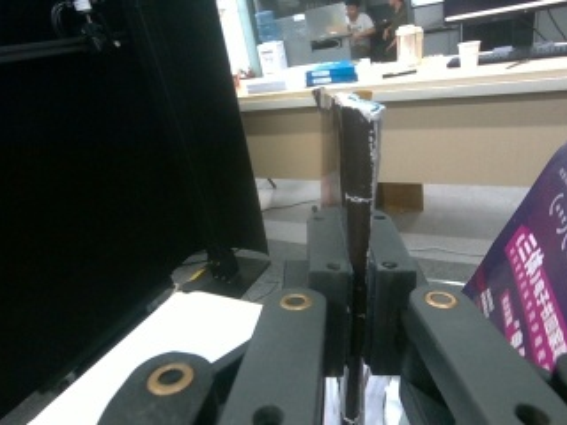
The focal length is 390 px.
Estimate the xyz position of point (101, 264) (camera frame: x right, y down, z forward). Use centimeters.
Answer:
(-62.7, 18.2, 138.2)

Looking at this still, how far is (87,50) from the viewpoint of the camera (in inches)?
47.15

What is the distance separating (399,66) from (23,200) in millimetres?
1435

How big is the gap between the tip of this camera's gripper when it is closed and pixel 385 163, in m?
1.494

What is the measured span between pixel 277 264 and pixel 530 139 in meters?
1.122

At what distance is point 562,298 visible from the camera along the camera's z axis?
0.171 metres

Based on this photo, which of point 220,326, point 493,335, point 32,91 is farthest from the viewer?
point 32,91

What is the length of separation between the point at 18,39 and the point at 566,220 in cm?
134.0

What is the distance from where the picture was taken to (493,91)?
1.196 meters

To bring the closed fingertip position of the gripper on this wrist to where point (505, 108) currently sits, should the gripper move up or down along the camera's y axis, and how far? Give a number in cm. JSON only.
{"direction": "up", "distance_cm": 35.0}

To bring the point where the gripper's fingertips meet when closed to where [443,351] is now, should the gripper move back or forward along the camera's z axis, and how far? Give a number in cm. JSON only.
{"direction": "back", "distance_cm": 5.5}

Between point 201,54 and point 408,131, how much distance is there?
2.574 ft

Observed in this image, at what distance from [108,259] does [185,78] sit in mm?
689

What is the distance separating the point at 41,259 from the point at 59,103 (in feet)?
1.545

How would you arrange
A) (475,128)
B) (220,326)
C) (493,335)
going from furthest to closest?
1. (475,128)
2. (220,326)
3. (493,335)

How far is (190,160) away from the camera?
1478mm

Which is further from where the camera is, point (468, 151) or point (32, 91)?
point (468, 151)

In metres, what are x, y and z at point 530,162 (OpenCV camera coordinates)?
(0.851, -0.174, 1.260)

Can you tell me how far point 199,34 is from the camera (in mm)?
1268

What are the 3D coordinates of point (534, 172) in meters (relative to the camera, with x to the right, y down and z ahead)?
(0.871, -0.139, 1.271)

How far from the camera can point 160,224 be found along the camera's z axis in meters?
1.572

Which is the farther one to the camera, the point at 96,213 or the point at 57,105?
the point at 96,213

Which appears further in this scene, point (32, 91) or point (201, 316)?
point (32, 91)

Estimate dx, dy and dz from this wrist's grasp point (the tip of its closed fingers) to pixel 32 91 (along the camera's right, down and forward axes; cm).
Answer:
(-71.8, -34.8, 101.7)

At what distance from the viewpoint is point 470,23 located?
59.56 inches

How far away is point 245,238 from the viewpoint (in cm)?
164.4

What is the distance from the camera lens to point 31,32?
1120 mm
